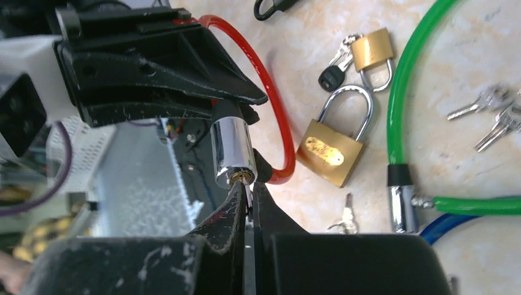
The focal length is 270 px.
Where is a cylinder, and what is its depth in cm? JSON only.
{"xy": [234, 160], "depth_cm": 14.6}
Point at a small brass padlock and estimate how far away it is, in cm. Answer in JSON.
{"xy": [330, 150], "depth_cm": 27.4}
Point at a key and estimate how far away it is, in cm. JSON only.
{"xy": [496, 96], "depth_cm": 20.0}
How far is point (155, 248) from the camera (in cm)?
3.3
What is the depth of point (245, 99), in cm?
18.4
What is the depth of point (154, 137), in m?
0.558
